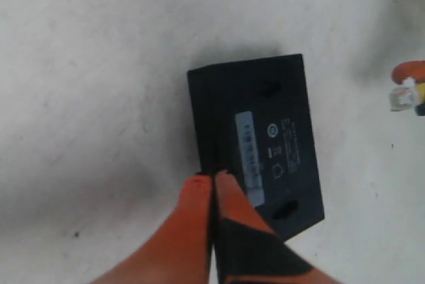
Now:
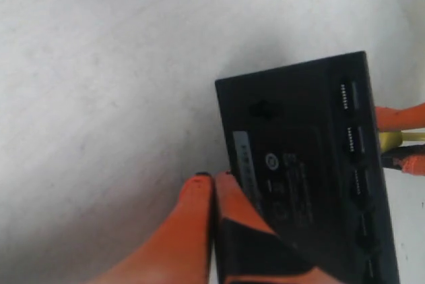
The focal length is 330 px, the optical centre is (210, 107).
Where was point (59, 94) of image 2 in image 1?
[19, 55]
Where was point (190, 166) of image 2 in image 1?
[152, 119]
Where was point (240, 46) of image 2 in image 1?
[196, 5]
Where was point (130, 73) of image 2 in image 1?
[86, 34]
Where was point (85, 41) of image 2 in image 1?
[39, 6]
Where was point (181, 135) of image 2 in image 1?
[141, 90]
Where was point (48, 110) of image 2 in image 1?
[10, 71]
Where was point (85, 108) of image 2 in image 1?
[45, 68]
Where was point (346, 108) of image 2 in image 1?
moved
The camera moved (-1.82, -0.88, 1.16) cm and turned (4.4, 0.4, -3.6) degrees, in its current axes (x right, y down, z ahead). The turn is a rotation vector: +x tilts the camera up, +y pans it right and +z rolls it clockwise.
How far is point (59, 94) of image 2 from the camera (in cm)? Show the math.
Match in image 1: (19, 55)
Lens distortion: small
Corrected for the turn = (19, 55) rotated by (-4.4, -0.4, 3.6) degrees = (21, 69)
Shift in x = 21 - 59 = -38 px
Pixels from centre = 21 - 210 = -189 px
Depth = (focal length * move right - pixels from centre * move ahead) / shift = (330 * (-1.82) - (-189) * 1.16) / (-38) = (-600.6 - (-219.24)) / (-38) = -381.36 / (-38) = 10.0 cm
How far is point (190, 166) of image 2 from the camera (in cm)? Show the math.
Match in image 1: (152, 119)
Lens distortion: small
Corrected for the turn = (152, 119) rotated by (-4.4, -0.4, 3.6) degrees = (148, 141)
Shift in x = 148 - 190 = -42 px
Pixels from centre = 148 - 210 = -62 px
Depth = (focal length * move right - pixels from centre * move ahead) / shift = (330 * (-1.82) - (-62) * 1.16) / (-42) = (-600.6 - (-71.92)) / (-42) = -528.68 / (-42) = 12.6 cm
